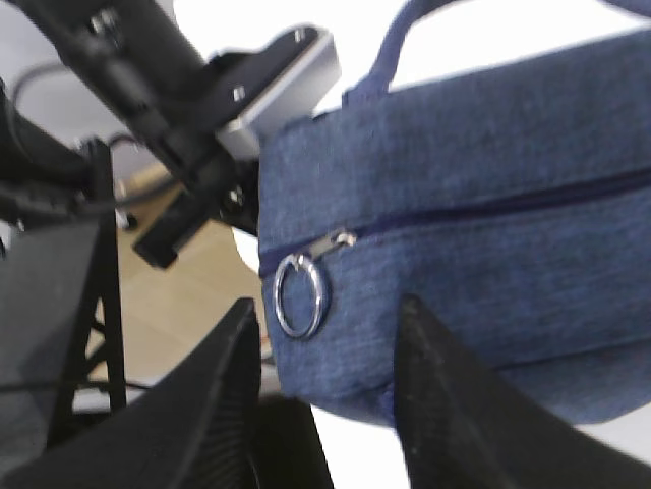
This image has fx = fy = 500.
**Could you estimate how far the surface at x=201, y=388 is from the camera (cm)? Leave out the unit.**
7.9

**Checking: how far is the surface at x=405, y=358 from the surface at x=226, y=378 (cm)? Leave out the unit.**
3.8

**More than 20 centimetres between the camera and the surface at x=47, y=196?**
yep

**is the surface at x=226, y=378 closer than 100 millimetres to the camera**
yep

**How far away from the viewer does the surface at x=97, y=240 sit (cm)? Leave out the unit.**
46.6

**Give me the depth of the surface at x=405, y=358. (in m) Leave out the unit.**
0.102

